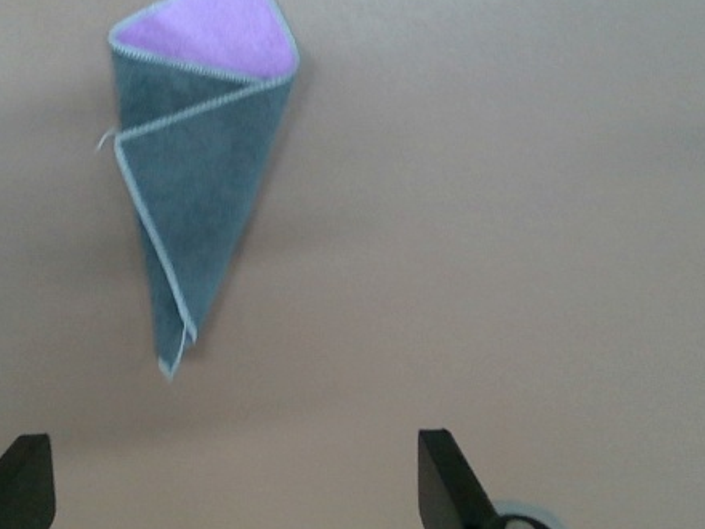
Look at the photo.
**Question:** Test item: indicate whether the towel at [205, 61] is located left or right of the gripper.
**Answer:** Left.

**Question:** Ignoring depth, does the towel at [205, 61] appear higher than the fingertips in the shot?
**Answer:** Yes.

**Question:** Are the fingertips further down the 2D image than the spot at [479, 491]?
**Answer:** No.

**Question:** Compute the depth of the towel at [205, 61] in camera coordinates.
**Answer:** Around 435 mm.

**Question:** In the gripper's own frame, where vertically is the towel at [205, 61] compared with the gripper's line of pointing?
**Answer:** Up by 133 mm.

